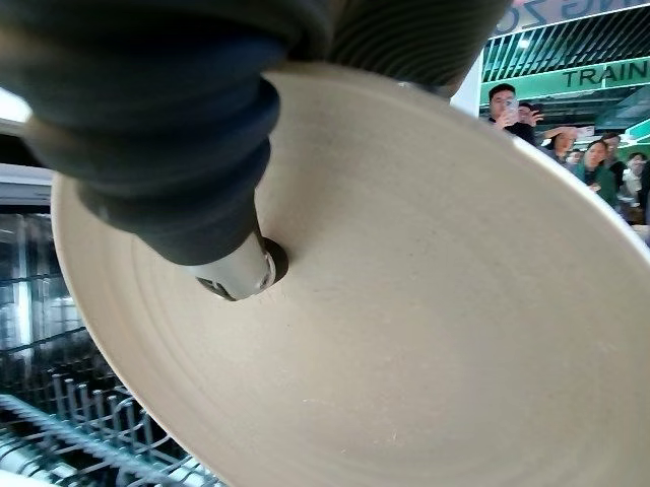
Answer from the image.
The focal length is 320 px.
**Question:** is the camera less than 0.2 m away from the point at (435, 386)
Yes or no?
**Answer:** Yes.

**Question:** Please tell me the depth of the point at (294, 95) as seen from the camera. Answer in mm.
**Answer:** About 67 mm.

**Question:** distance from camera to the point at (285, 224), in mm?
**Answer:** About 112 mm.

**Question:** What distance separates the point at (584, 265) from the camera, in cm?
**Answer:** About 6.8 cm.

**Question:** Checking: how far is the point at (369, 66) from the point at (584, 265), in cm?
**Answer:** About 6.1 cm.

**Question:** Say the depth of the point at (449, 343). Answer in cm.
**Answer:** About 11.3 cm.

